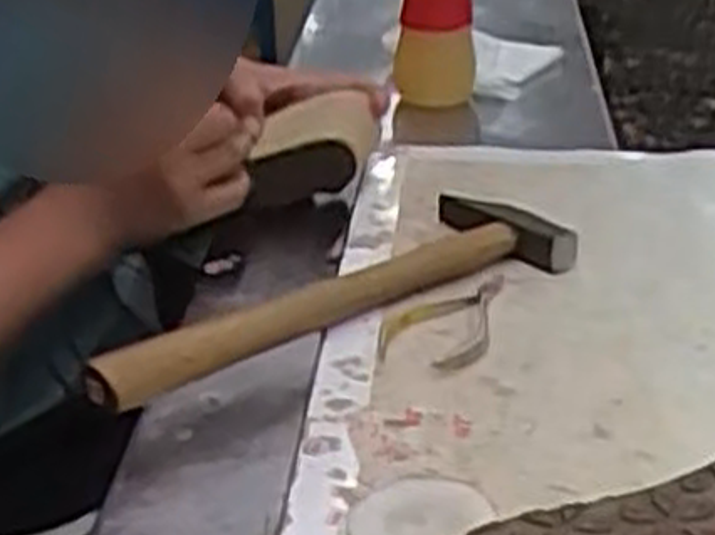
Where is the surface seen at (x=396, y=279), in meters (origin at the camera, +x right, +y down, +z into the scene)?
(0.021, 0.006, 0.677)

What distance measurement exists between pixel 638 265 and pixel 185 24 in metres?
0.439

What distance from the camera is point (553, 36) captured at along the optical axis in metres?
1.171

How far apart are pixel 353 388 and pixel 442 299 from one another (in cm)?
9.5

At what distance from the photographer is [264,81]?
84.0 cm

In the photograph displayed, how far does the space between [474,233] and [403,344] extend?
0.368ft

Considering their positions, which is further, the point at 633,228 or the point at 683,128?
the point at 683,128

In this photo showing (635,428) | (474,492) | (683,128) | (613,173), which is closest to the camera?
(474,492)

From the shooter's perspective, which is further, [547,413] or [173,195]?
[173,195]

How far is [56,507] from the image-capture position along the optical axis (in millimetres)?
729

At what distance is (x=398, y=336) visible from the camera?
0.642m

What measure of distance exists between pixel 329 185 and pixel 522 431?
0.298 meters

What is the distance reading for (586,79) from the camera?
3.554 ft

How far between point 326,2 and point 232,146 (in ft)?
1.694

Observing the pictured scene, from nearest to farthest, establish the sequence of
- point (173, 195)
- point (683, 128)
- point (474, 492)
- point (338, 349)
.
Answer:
point (474, 492) < point (338, 349) < point (173, 195) < point (683, 128)

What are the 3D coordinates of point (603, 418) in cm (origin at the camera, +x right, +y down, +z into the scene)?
(11.0, 6.7, 57.0)

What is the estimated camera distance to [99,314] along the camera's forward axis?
84.0 centimetres

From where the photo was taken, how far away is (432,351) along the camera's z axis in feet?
2.066

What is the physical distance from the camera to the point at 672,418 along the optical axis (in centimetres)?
57.6

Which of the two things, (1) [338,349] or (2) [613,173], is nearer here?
(1) [338,349]

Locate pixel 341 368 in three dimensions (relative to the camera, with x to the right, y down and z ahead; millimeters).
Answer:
(-8, 48, 616)

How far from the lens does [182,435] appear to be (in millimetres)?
601

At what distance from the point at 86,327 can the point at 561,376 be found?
0.343 m
